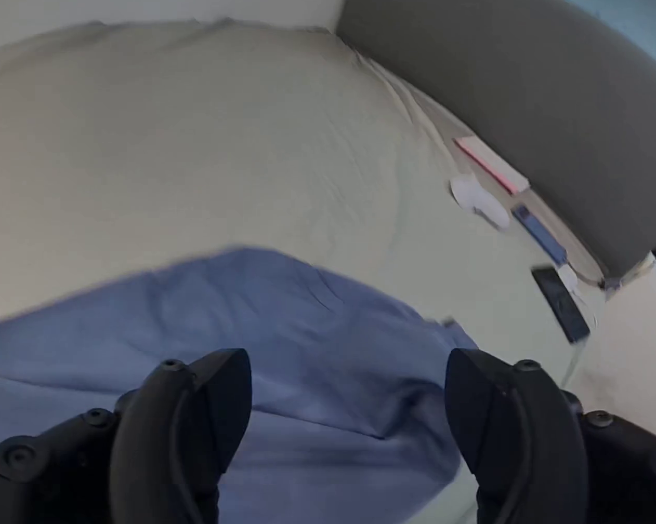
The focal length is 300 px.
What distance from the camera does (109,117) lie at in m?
0.39

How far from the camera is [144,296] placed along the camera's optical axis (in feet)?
0.87

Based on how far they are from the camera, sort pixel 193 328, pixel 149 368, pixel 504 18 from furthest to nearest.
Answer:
pixel 504 18
pixel 193 328
pixel 149 368

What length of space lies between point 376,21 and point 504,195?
87.9cm

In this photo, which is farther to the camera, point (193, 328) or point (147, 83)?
point (147, 83)

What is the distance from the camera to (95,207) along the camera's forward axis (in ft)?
0.96

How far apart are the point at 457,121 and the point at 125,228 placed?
0.91 m

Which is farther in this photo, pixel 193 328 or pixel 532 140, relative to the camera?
pixel 532 140

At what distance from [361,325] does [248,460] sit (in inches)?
6.88

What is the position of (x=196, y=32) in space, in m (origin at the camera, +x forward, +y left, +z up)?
(0.715, 0.453, 0.735)

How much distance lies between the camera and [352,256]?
37.4 cm

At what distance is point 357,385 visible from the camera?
273 mm

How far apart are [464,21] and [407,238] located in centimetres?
77.9

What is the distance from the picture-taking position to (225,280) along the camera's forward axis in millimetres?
298

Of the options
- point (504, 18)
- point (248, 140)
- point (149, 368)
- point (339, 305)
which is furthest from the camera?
point (504, 18)

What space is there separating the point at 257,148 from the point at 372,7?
986 millimetres

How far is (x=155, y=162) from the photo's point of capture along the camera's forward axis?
363 millimetres

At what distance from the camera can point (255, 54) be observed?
695mm

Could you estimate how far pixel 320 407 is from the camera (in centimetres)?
25.9

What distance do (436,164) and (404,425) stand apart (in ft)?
1.71

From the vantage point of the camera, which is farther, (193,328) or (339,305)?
(339,305)

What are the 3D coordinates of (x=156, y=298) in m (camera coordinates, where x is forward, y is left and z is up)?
(0.268, 0.171, -0.042)

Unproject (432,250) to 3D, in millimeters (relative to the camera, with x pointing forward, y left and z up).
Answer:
(425, -156, 15)
